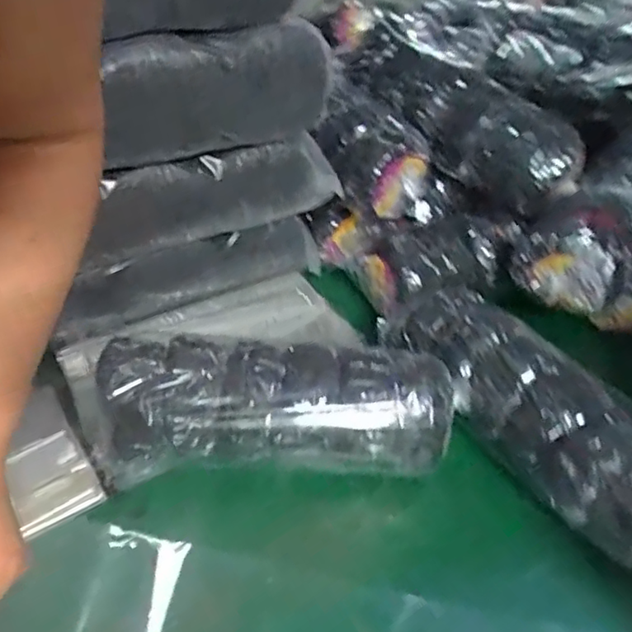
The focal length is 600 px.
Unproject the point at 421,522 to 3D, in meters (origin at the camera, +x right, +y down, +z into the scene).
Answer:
(0.167, 0.328, 0.958)

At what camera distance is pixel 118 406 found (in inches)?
34.87

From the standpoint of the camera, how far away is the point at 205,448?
0.923 m

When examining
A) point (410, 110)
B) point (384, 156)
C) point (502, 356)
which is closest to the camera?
point (502, 356)

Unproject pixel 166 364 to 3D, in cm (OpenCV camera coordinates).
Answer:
(-22.5, 7.2, 90.7)

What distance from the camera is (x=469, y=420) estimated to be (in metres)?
1.031

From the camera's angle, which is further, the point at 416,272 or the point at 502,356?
the point at 416,272

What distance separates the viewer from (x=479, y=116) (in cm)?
124.0

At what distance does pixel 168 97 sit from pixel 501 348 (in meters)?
0.659

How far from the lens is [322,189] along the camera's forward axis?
1.164 m

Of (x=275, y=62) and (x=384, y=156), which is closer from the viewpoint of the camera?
(x=275, y=62)

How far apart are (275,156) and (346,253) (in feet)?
0.967

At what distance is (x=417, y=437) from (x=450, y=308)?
28.9cm

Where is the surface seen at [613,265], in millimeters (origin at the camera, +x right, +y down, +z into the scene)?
(519, -89, 1055)

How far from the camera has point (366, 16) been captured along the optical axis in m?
1.739

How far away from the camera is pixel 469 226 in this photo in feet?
3.979

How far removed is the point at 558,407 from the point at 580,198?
0.439 m

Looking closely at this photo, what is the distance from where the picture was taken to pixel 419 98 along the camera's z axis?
4.116ft

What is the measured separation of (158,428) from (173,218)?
0.356 meters

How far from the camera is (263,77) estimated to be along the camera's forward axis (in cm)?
93.4

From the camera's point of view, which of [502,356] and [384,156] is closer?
[502,356]

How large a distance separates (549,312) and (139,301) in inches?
31.24

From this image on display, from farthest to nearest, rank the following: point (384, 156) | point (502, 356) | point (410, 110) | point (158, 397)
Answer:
point (410, 110), point (384, 156), point (502, 356), point (158, 397)
